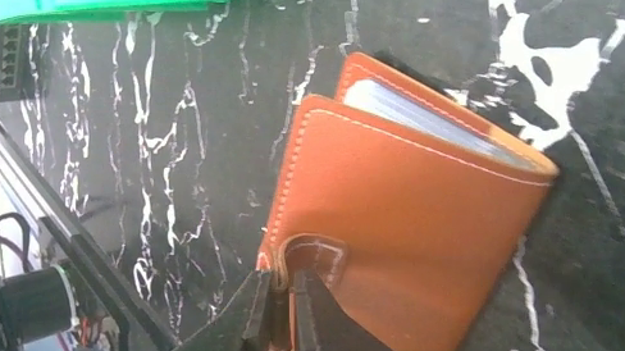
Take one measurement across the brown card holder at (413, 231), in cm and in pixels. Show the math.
True size: about 7.2 cm
Edges: (285, 152), (503, 272)
Size in the image = sqrt((503 - 285)^2 + (272 - 152)^2) = 249 px
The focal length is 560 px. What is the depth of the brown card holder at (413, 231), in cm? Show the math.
Distance = focal length * true size / size in the image = 560 * 7.2 / 249 = 16.2 cm
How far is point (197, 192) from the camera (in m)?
0.313
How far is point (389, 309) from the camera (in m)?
0.170
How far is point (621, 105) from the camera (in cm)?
13.8
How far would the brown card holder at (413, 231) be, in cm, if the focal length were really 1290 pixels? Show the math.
Distance = focal length * true size / size in the image = 1290 * 7.2 / 249 = 37.3 cm
